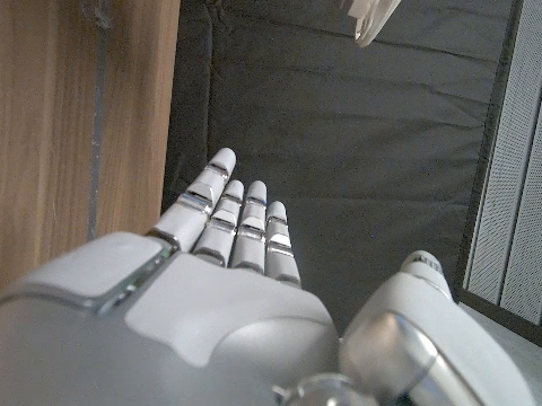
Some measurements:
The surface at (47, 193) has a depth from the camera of 0.284 m.
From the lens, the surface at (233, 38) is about 0.603 m away.
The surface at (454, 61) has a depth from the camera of 0.645 m.
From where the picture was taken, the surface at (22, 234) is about 0.259 m away.
